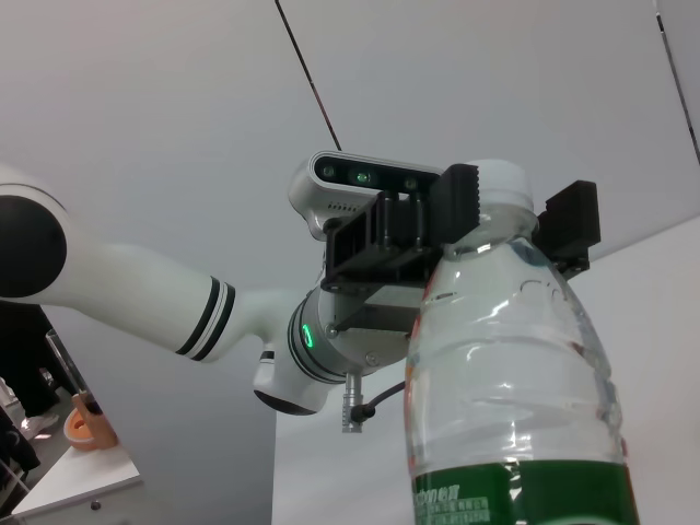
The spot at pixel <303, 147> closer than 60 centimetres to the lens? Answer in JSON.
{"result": false}

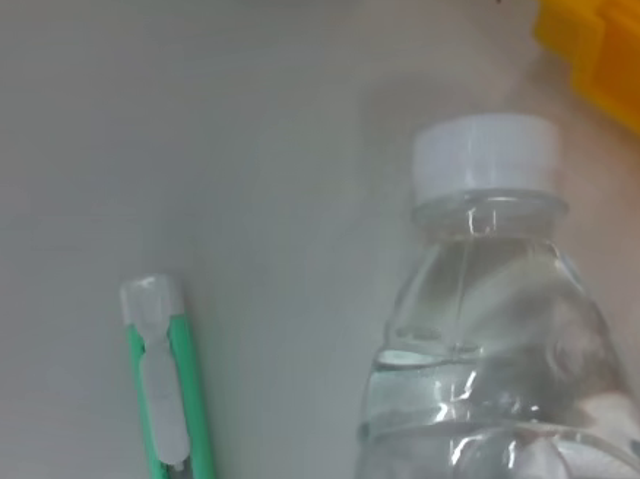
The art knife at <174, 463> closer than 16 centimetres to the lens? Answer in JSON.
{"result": false}

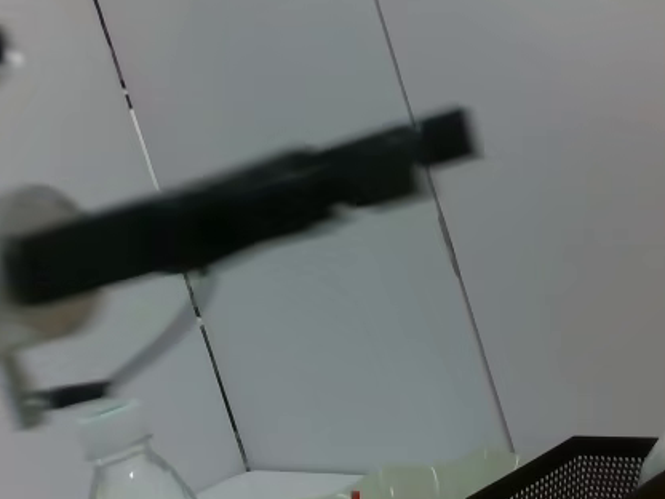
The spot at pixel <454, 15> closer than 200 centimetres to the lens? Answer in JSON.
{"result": true}

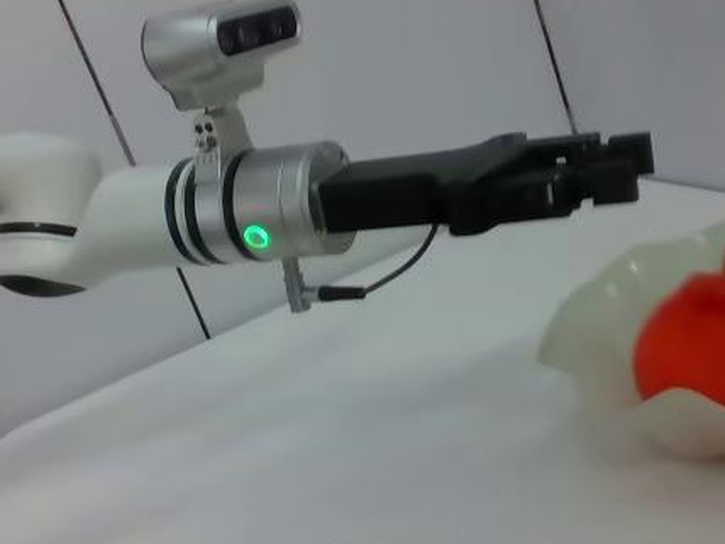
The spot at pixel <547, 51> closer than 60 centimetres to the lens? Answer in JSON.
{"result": false}

